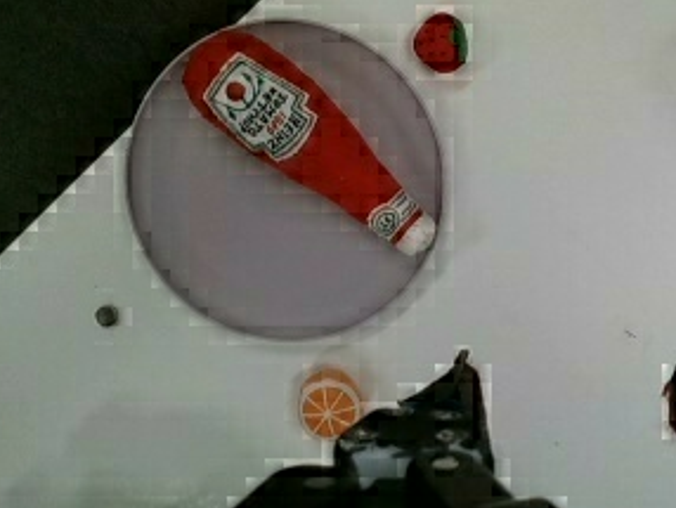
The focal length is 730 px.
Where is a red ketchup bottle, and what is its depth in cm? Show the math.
Pixel: (303, 133)
Opposite edges: (197, 50), (433, 232)
Span in the image = sqrt((433 - 197)**2 + (232 - 50)**2) = 298 px
Physical span ~ 18.3 cm
Depth = focal length * physical span / span in the image = 730 * 18.3 / 298 = 44.8 cm
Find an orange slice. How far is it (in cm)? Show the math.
Pixel: (329, 402)
Opposite edges: (330, 369), (330, 438)
Span in the image = 438 - 369 = 69 px
Physical span ~ 4.7 cm
Depth = focal length * physical span / span in the image = 730 * 4.7 / 69 = 49.7 cm
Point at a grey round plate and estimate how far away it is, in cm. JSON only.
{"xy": [277, 270], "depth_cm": 49.1}
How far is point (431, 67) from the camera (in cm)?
48.7
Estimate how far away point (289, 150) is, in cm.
45.2
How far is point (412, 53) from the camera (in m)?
0.488
